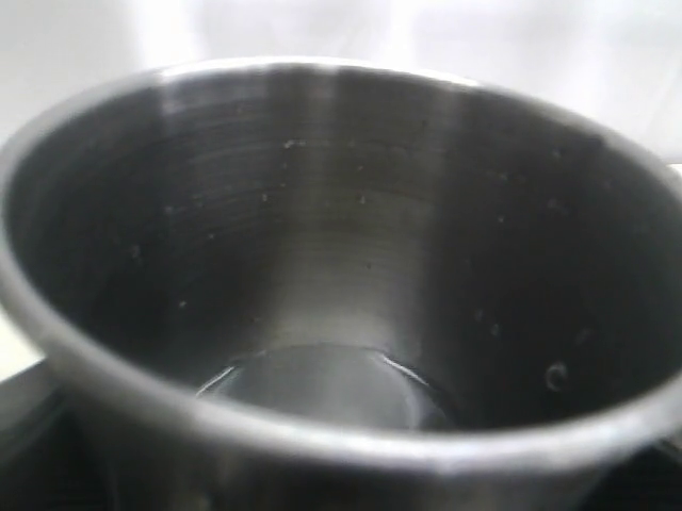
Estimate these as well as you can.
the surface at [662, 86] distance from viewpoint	430 millimetres
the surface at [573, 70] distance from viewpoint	398 millimetres
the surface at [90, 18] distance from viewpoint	287 millimetres
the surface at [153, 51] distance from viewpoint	305 millimetres
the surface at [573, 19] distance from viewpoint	375 millimetres
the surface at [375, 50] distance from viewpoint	344 millimetres
